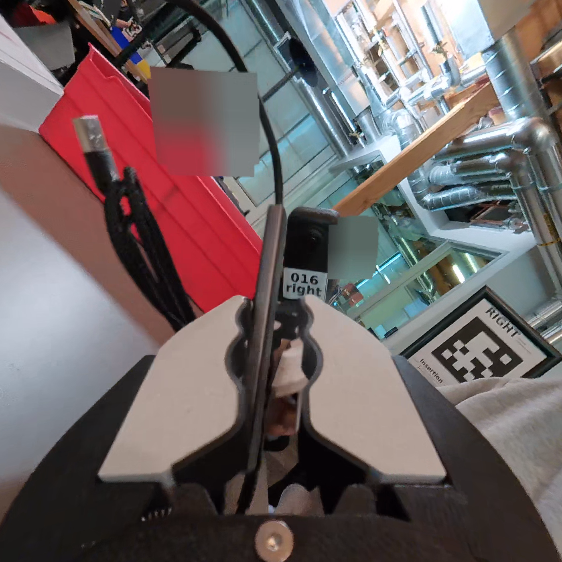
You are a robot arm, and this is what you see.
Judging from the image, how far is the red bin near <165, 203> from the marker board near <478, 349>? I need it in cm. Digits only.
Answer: 81.7
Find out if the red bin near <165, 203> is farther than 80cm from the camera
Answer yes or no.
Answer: no
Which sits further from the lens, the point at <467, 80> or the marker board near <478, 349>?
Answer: point at <467, 80>
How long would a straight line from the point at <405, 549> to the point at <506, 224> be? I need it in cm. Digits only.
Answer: 399.5
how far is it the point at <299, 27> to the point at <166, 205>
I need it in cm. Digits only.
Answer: 563.5
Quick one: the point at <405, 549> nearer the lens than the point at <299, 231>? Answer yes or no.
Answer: yes
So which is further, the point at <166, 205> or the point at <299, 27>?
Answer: point at <299, 27>
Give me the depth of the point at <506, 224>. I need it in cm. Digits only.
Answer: 331.6
